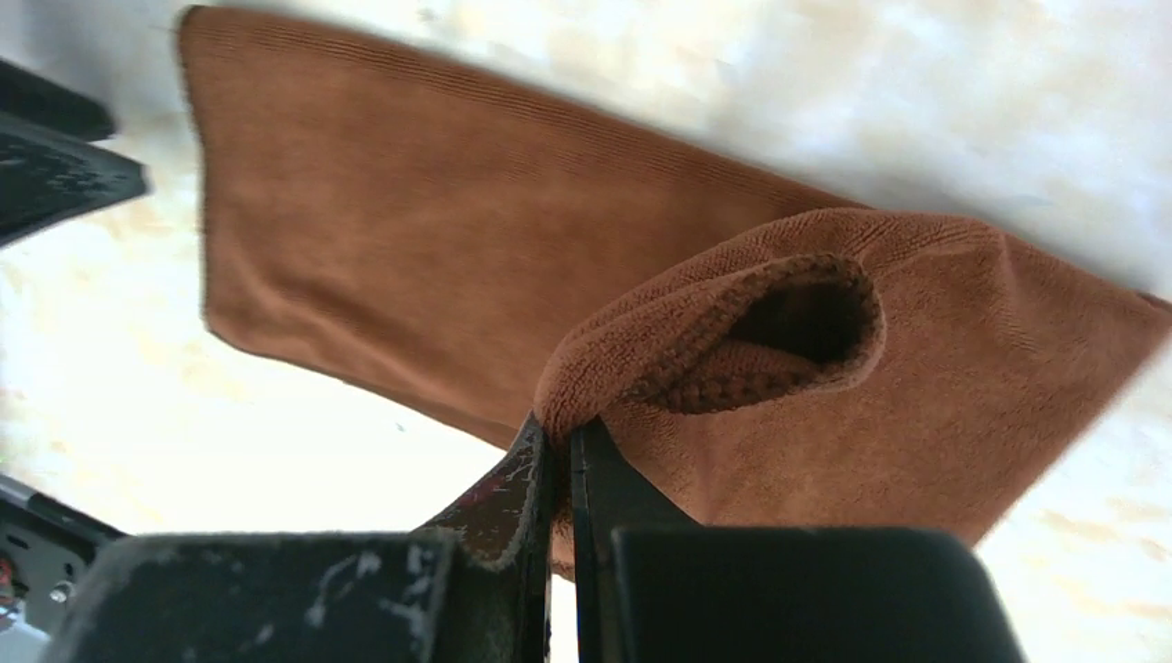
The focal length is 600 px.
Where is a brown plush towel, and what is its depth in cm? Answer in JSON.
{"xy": [840, 359], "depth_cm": 16.0}
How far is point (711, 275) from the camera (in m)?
0.162
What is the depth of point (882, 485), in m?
0.228
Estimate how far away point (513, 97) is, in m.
0.207
